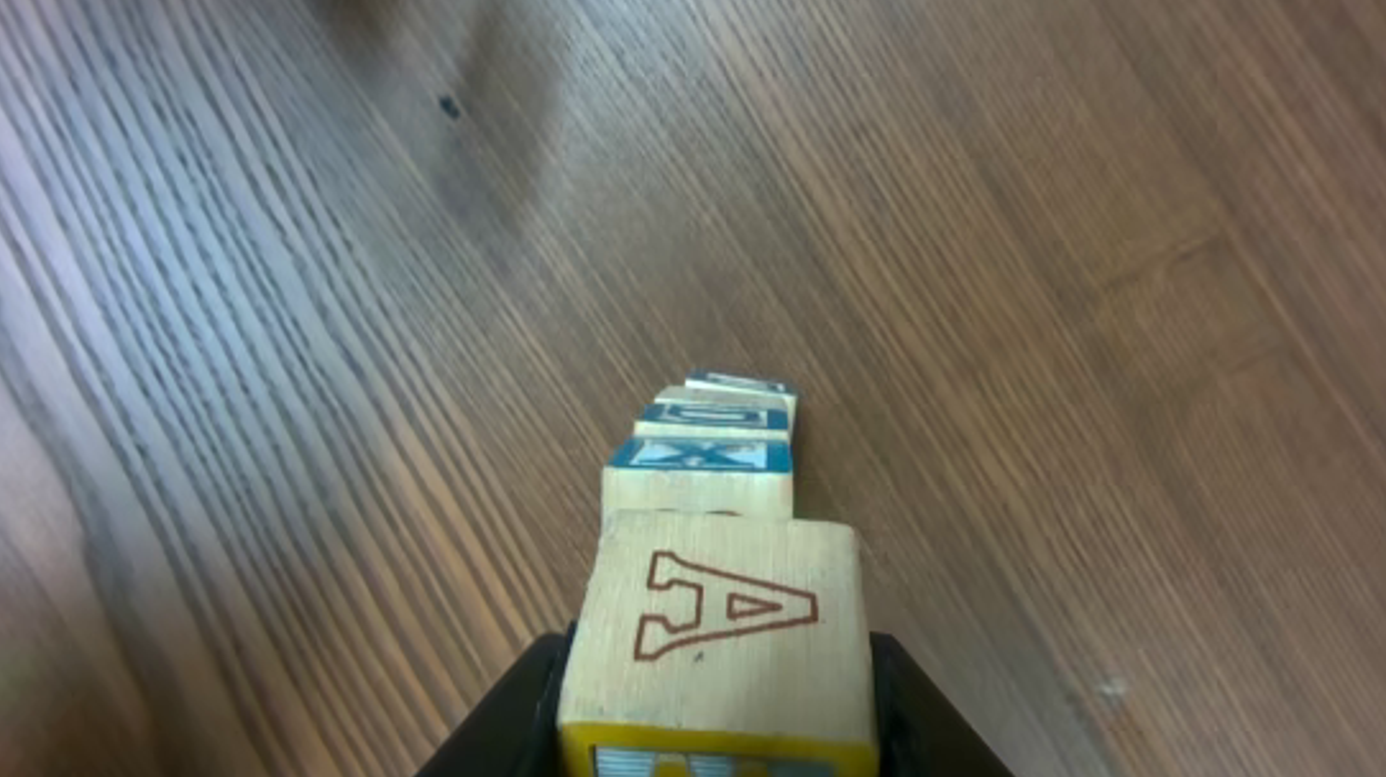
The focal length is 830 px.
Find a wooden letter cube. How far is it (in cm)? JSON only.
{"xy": [717, 683], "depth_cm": 7.7}
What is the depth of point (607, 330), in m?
0.25
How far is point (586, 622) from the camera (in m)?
0.08
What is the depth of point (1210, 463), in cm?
23.9
